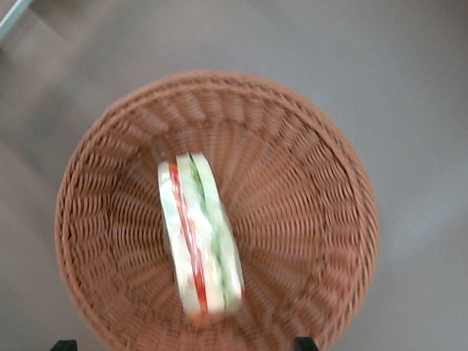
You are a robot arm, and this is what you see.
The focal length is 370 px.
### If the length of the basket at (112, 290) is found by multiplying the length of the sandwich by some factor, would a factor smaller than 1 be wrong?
yes

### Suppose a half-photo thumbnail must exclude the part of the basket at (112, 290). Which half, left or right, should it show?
right

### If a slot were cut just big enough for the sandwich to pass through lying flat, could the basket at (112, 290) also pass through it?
no

